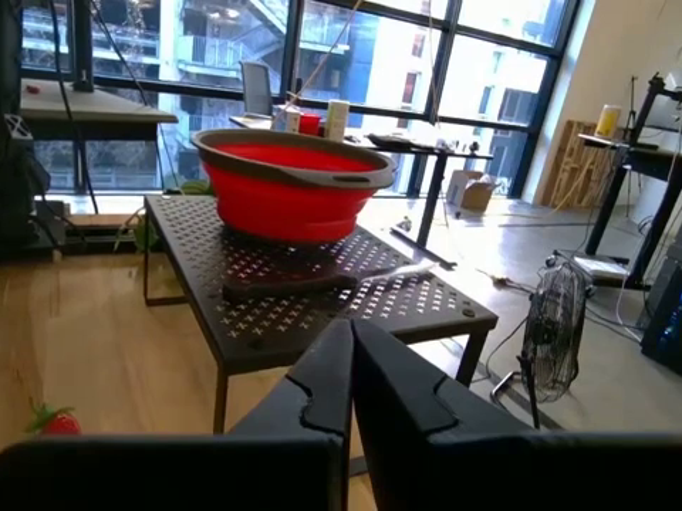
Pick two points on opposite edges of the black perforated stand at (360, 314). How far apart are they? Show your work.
Physical size ≈ 22.1 cm
Endpoints: (195, 314), (493, 314)
Size in pixels = 493 − 195 = 298 px
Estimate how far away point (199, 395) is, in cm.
43.4
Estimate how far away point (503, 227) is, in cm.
417.5
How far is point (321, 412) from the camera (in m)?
0.063
